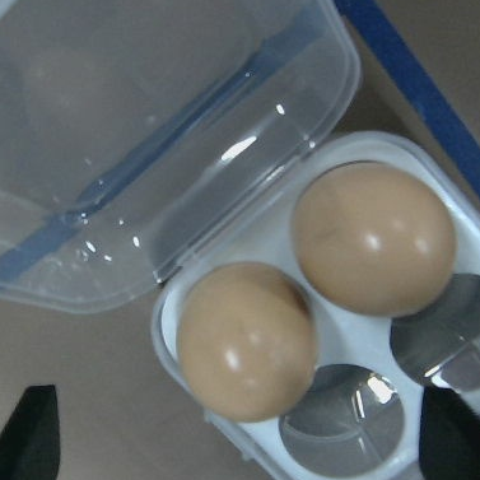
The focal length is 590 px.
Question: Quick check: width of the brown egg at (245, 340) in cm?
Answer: 4.0 cm

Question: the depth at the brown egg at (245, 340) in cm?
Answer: 16.1 cm

